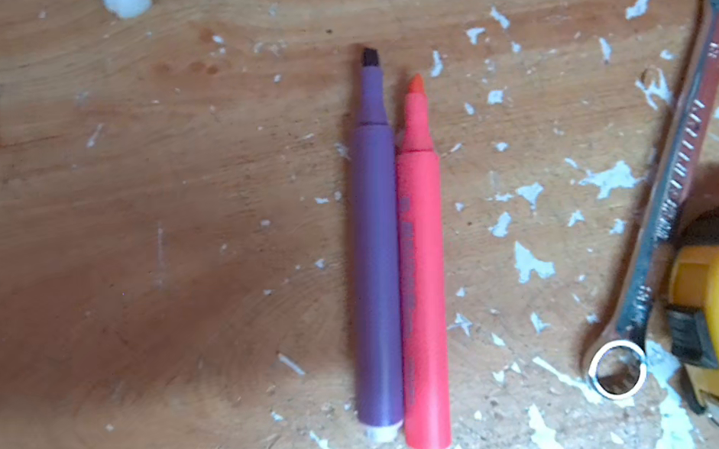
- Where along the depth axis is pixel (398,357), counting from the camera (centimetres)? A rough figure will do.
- 17 centimetres
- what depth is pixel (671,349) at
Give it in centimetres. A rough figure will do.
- 18 centimetres
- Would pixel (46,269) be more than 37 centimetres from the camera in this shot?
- Nope
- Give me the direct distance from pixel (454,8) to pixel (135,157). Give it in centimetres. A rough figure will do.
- 12 centimetres
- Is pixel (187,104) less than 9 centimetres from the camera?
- Nope
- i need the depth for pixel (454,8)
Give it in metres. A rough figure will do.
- 0.19 metres
